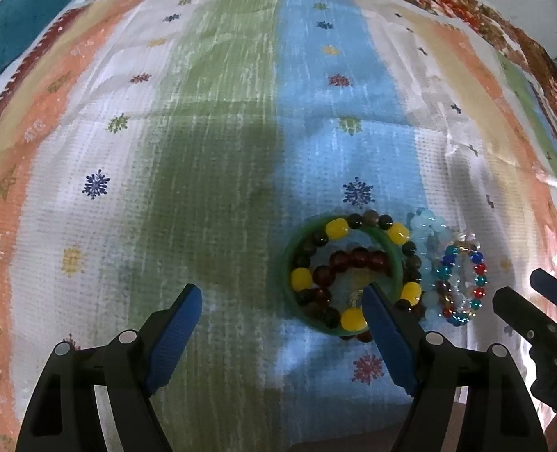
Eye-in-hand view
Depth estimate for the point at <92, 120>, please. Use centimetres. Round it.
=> 16 centimetres.
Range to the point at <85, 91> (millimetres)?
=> 171 millimetres.
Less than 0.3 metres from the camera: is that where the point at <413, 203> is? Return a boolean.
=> True
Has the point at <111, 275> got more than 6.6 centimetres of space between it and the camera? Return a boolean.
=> True
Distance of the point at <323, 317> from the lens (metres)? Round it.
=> 0.12 metres.
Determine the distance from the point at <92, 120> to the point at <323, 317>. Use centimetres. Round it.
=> 24 centimetres.
